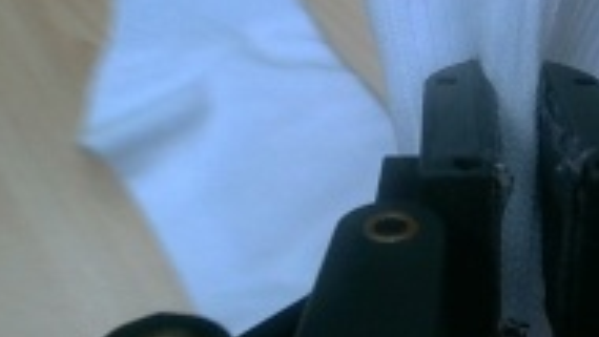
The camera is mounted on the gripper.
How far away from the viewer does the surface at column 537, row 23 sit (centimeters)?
9.7
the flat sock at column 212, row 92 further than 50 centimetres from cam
No.
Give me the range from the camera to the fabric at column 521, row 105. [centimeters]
9.5
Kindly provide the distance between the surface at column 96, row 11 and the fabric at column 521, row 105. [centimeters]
22.1
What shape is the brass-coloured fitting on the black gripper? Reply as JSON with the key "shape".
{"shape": "round"}
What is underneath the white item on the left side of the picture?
A light brown, wood-like surface is underneath it.
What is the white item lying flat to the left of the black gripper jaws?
It looks like a white sock.
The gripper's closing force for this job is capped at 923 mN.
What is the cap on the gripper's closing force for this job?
The closing force is capped at 923 mN.
